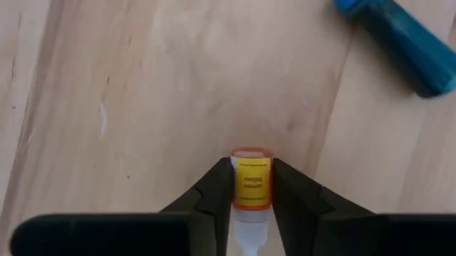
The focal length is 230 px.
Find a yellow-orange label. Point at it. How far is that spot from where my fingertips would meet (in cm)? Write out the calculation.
Where the fingertips would meet: at (251, 170), depth: about 11.0 cm
Yellow-orange label: at (252, 167), depth: about 9.2 cm
Ahead = object depth - fingertip depth = 9.2 - 11.0 = -1.8 cm
Right of the fingertips: about -0.1 cm
Down from the fingertips: about -0.4 cm
Total distance = sqrt(ahead^2 + right^2 + down^2) = sqrt((-1.8)^2 + (-0.1)^2 + (-0.4)^2) = 1.8 cm
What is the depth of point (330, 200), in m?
0.064
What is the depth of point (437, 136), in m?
0.107
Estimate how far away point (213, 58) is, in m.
0.100
